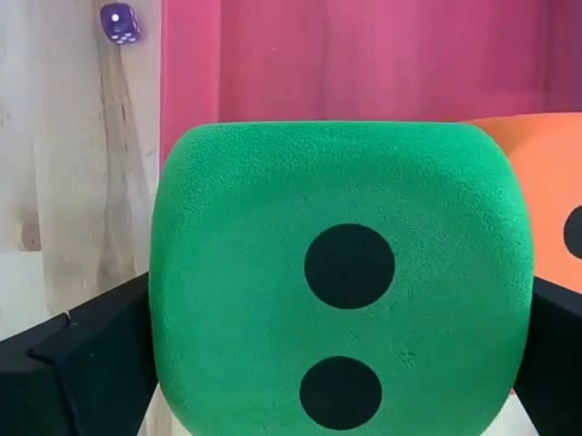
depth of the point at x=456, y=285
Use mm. about 74 mm
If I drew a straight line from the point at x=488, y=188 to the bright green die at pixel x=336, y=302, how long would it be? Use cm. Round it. about 3 cm
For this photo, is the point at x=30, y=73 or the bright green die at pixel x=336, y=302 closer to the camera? the bright green die at pixel x=336, y=302
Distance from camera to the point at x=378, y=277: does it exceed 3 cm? yes
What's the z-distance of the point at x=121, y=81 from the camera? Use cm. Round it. about 19 cm
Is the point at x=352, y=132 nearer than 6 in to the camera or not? yes
